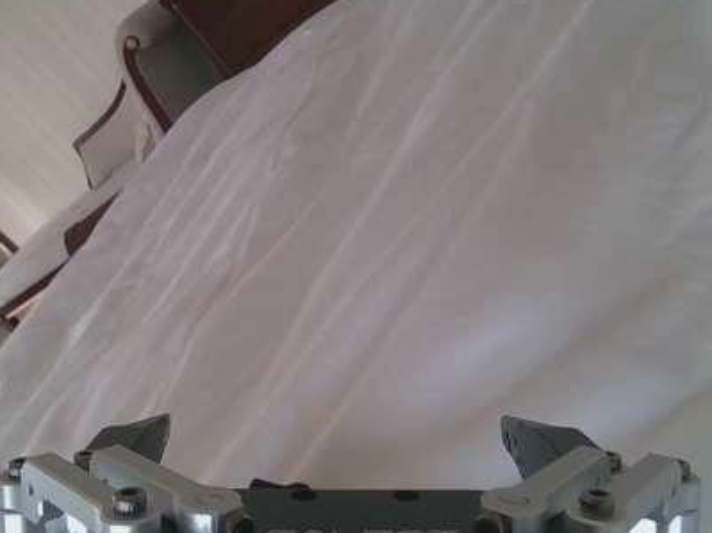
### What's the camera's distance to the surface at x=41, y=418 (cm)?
59.9 centimeters

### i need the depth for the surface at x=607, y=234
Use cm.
31.9 centimeters

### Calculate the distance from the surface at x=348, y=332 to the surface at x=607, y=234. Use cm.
14.1 centimeters

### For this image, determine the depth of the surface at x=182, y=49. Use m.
2.932 meters

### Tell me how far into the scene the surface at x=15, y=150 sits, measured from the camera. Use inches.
149.0 inches

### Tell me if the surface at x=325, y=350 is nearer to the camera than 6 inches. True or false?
False

